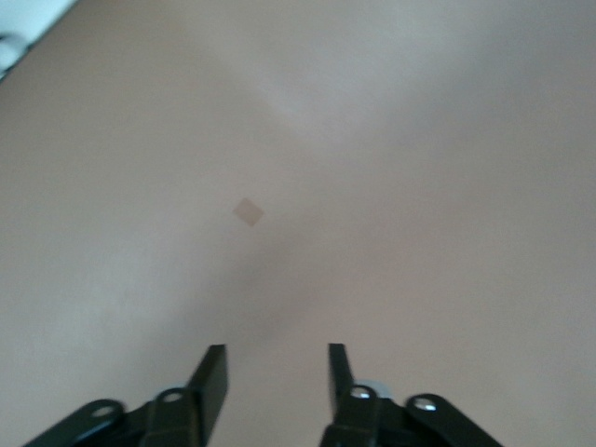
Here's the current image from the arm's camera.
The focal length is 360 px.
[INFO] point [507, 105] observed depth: 41 cm
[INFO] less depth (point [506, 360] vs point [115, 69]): point [115, 69]
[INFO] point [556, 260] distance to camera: 45 cm
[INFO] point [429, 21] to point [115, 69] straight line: 35 cm
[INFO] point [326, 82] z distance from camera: 40 cm
